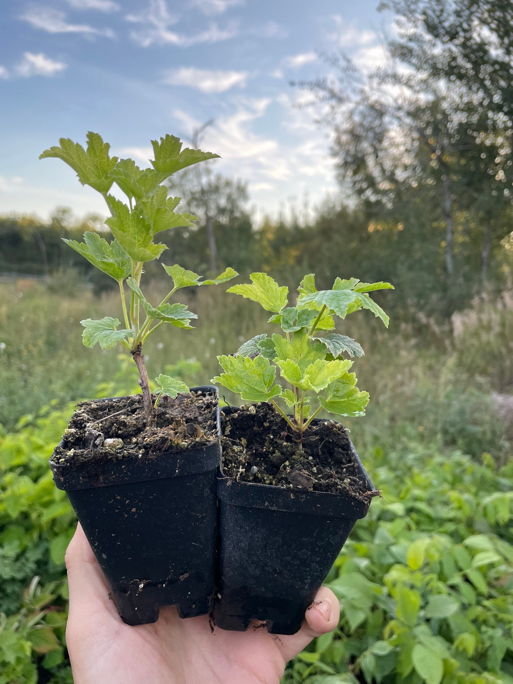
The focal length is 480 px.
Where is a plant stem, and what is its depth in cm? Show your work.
Pixel: (144, 386)
Edge pixels: (139, 345), (151, 425)
Size in the image = √((151 − 139)² + (425 − 345)²) = 81 px
Physical size ≈ 4.3 cm
Depth = focal length × physical size / size in the image = 480 × 4.3 / 81 = 25.5 cm
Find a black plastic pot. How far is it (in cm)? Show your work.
Pixel: (152, 528)
Edge pixels: (134, 458), (181, 616)
Size in the image = √((181 − 134)² + (616 − 458)²) = 165 px
Physical size ≈ 8.7 cm
Depth = focal length × physical size / size in the image = 480 × 8.7 / 165 = 25.3 cm
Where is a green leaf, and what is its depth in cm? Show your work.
Pixel: (87, 160)
Edge pixels: (54, 146), (112, 179)
Size in the image = √((112 − 54)² + (179 − 146)²) = 67 px
Physical size ≈ 3.1 cm
Depth = focal length × physical size / size in the image = 480 × 3.1 / 67 = 22.2 cm
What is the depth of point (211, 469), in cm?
23.8
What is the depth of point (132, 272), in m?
0.244
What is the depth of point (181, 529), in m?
0.255
